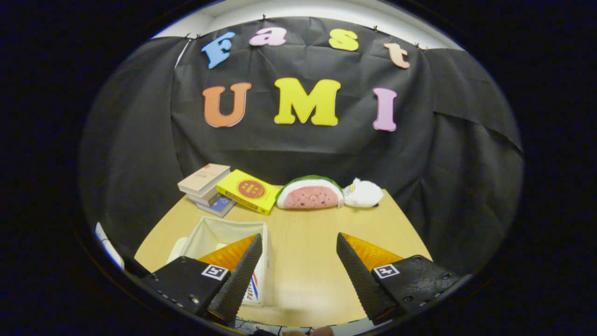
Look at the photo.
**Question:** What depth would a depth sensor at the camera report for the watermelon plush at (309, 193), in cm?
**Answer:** 61.4

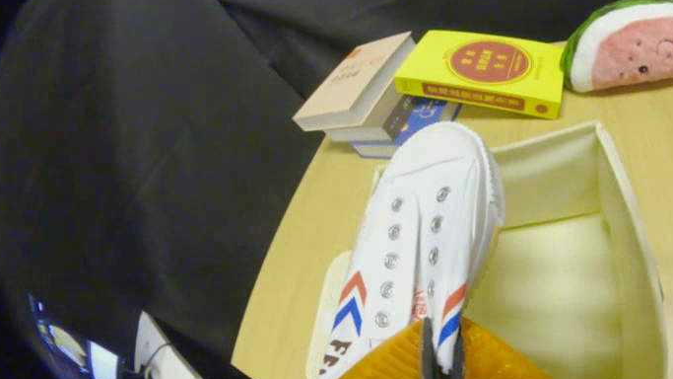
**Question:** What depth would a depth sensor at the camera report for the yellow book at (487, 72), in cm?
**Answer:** 41.4

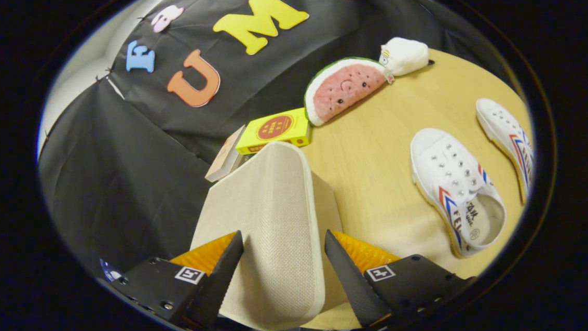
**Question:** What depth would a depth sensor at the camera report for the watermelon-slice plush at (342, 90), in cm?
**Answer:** 39.5

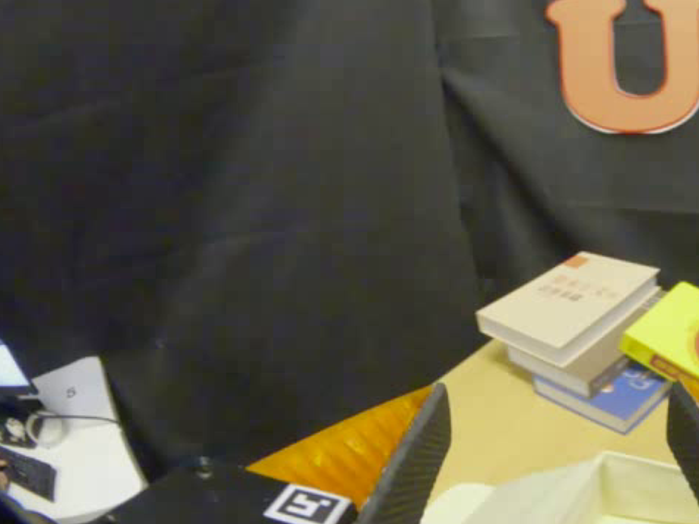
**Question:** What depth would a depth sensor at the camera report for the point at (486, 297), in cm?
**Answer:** 112.4

